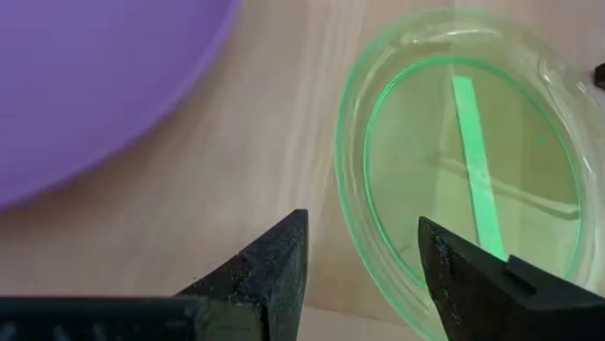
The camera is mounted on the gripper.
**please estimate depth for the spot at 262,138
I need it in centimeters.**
approx. 13.3 cm

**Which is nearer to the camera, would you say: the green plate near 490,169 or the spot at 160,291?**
the spot at 160,291

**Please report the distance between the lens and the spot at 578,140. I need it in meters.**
approx. 0.182 m

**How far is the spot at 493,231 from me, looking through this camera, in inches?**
approx. 6.0 in

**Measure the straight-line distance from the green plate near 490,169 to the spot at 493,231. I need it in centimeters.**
approx. 2.8 cm

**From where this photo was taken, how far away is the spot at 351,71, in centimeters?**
approx. 15.1 cm

